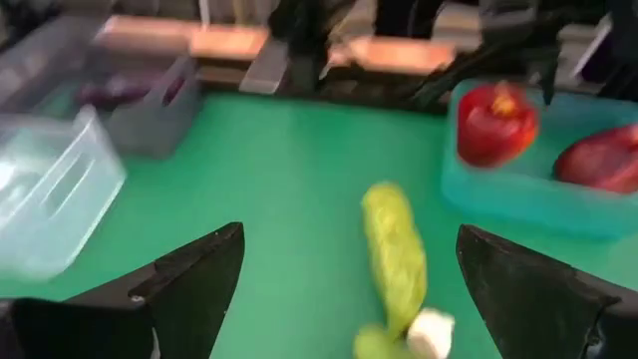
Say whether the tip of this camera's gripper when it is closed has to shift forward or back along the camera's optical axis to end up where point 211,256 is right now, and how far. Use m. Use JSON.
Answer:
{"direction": "back", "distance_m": 0.031}

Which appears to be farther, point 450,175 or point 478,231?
point 450,175

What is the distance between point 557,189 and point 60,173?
16.06 inches

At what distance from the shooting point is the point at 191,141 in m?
0.385

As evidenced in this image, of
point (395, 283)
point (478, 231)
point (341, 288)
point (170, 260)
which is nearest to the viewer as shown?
point (170, 260)

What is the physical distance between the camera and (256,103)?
0.427 meters

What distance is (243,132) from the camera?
39.4 centimetres

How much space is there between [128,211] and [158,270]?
305 millimetres

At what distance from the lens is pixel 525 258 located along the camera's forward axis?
0.266ft

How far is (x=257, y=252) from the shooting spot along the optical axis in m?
0.299

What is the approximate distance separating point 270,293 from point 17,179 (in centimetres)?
31.8

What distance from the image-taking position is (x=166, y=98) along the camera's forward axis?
0.337m

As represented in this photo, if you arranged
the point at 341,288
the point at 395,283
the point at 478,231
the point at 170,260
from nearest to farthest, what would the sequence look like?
the point at 170,260, the point at 478,231, the point at 395,283, the point at 341,288

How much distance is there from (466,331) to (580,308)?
223 mm

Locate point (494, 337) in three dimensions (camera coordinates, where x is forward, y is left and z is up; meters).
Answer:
(0.089, -0.048, -0.043)

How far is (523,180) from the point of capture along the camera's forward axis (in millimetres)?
265

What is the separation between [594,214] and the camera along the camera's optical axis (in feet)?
0.914

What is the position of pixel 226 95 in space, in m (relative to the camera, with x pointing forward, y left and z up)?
(0.436, 0.129, 0.118)

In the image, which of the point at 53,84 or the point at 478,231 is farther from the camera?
the point at 53,84

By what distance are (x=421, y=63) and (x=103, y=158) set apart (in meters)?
0.414

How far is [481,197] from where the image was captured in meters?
0.299

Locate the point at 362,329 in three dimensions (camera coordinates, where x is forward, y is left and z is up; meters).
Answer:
(0.258, -0.033, -0.118)

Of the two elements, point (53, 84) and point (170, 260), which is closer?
point (170, 260)

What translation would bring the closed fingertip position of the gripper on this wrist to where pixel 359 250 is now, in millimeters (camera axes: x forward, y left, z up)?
(190, -25, -44)

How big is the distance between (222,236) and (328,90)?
353 mm

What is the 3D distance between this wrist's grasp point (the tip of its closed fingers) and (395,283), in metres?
0.146

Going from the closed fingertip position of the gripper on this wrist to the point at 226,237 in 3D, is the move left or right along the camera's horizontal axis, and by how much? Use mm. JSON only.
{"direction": "left", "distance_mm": 36}
